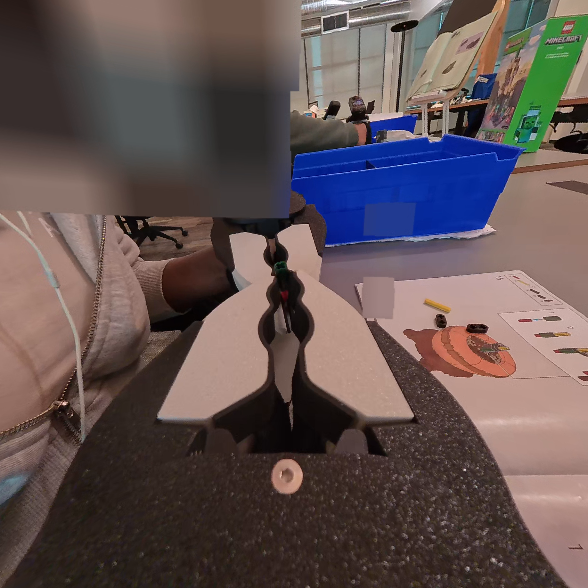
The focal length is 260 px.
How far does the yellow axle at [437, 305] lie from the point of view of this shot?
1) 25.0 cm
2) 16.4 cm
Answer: 1)
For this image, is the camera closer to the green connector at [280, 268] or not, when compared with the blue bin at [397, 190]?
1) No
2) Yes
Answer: 2)
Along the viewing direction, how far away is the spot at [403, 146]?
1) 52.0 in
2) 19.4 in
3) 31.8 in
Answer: 2)
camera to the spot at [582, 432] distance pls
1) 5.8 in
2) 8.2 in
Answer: 1)
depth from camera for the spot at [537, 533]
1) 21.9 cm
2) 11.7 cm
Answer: 2)
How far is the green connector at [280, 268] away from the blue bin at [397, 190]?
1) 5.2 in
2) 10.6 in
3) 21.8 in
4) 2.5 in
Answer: 2)
